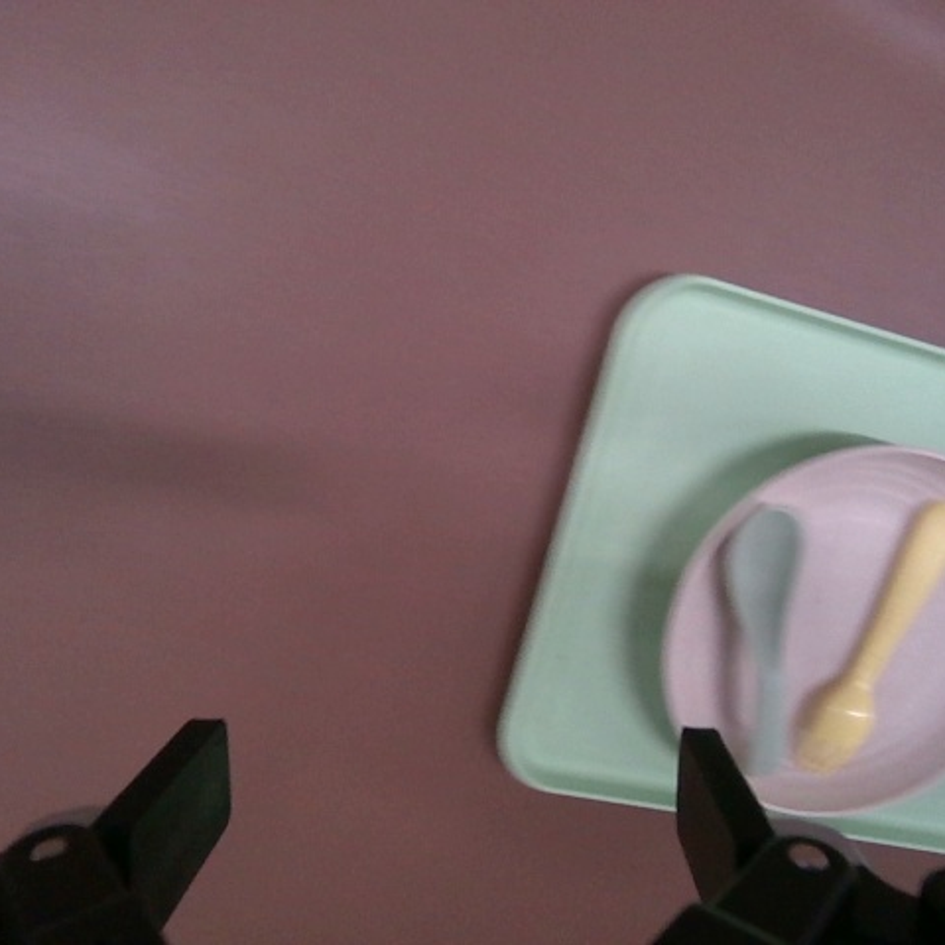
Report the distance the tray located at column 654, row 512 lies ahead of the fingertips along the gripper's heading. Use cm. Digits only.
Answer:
20.8
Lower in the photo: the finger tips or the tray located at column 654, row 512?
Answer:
the finger tips
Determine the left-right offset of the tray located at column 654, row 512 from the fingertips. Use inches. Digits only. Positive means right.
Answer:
+3.3
